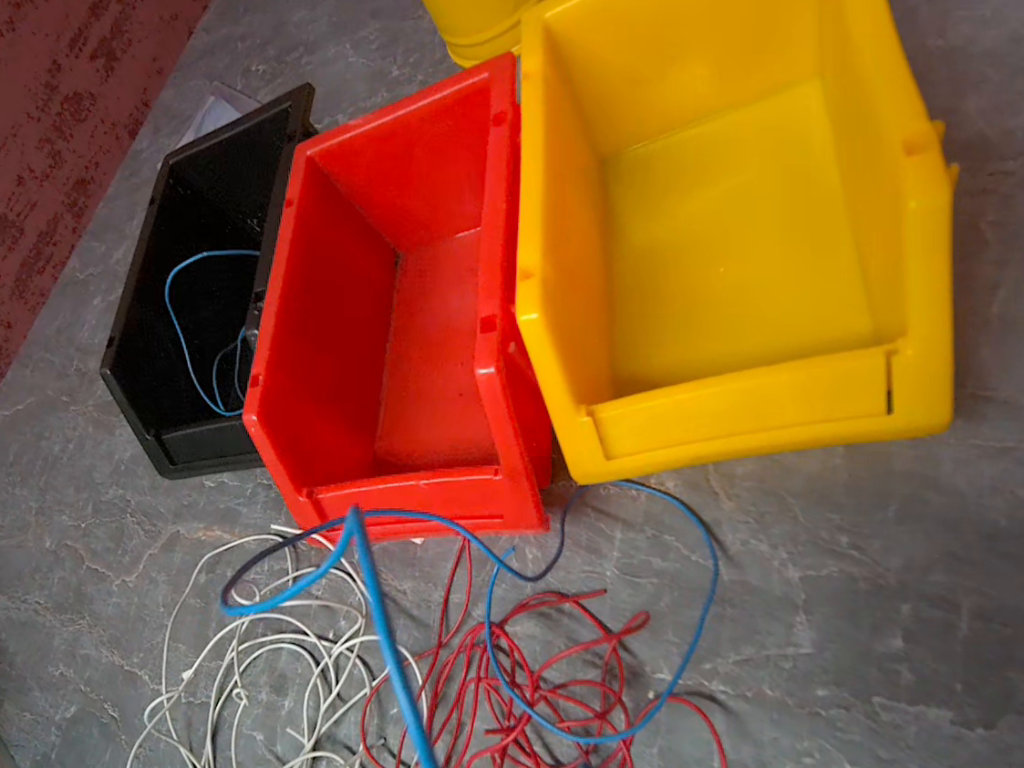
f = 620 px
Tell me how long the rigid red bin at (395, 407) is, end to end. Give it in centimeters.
Approximately 17.1 cm.
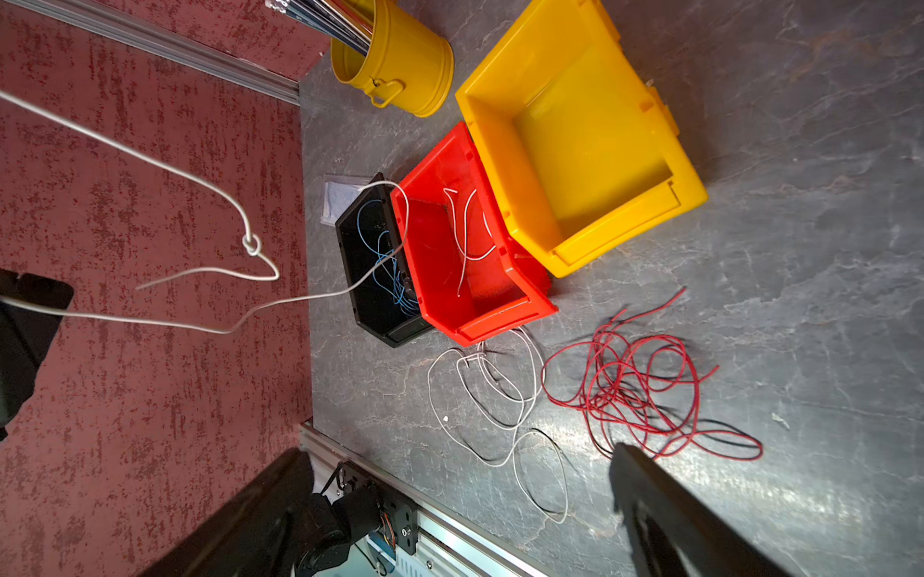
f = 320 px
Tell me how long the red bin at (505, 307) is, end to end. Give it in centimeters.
Approximately 18.2 cm.
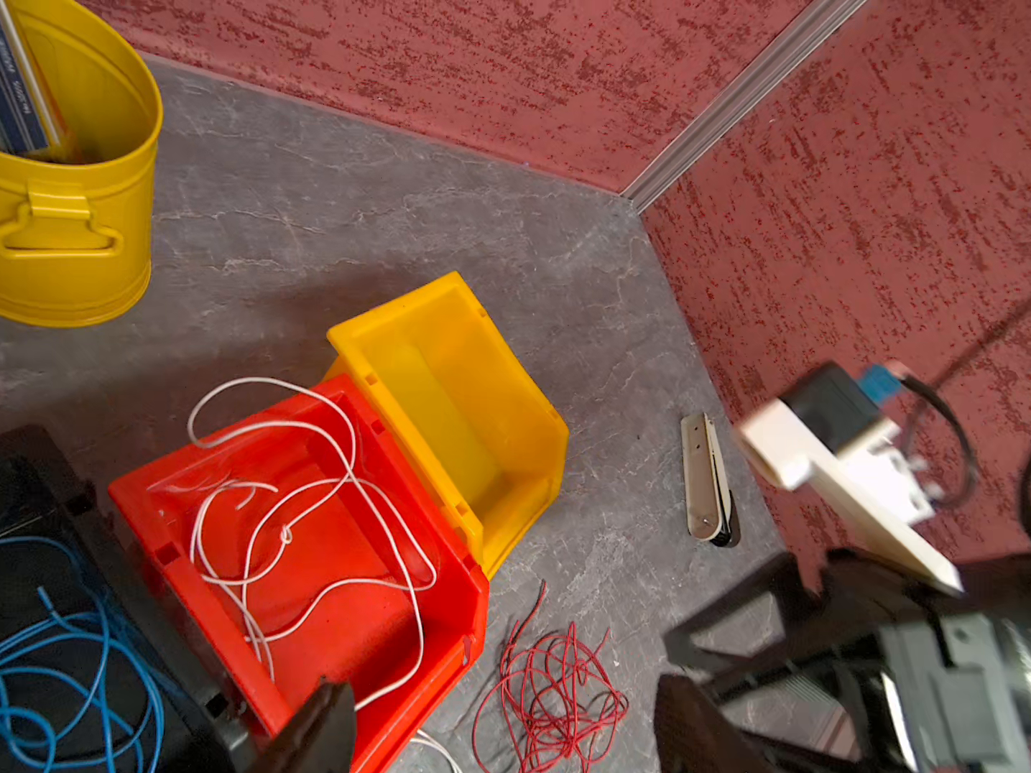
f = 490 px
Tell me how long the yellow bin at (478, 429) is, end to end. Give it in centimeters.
Approximately 18.7 cm.
